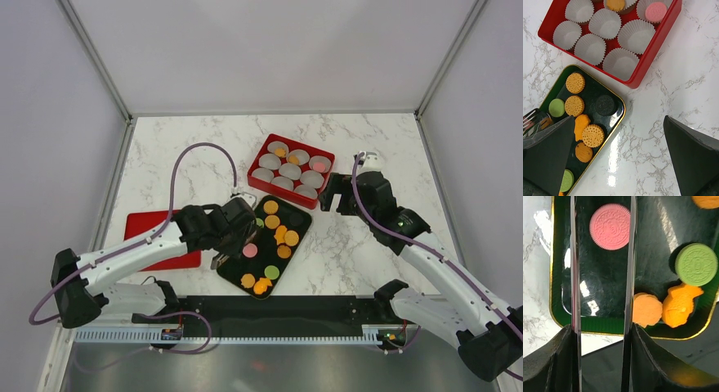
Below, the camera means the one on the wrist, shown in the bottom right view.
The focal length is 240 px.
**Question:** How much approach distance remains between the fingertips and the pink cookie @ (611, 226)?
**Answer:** 124 millimetres

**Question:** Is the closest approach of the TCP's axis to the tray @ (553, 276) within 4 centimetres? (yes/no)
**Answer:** no

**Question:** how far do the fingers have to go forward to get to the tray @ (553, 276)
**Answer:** 91 millimetres

